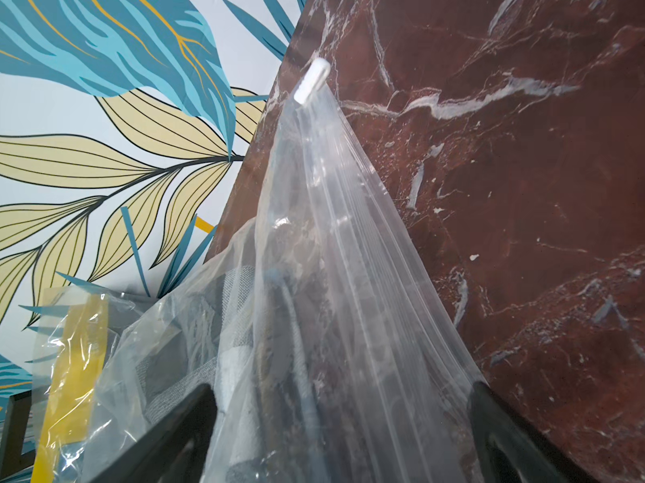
<question>Is the spot at (481, 323) in excess of 26 centimetres from the lens?</question>
<answer>No.</answer>
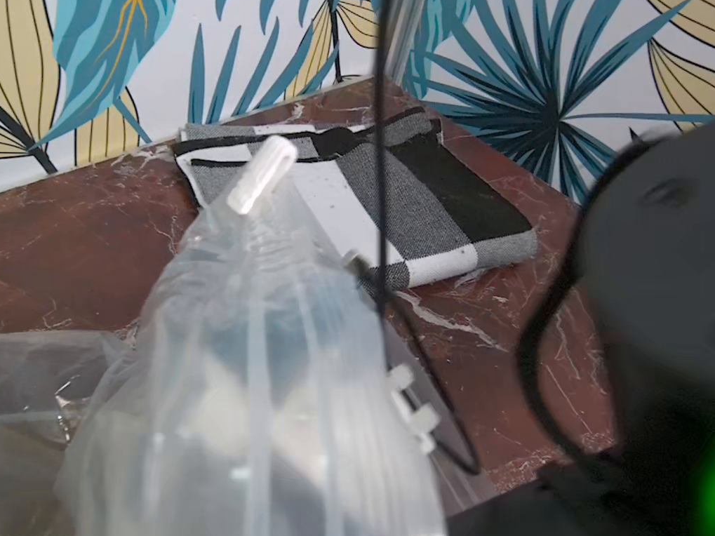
<question>Is the spot at (270, 33) in excess of 40 centimetres from the lens?</question>
<answer>Yes.</answer>
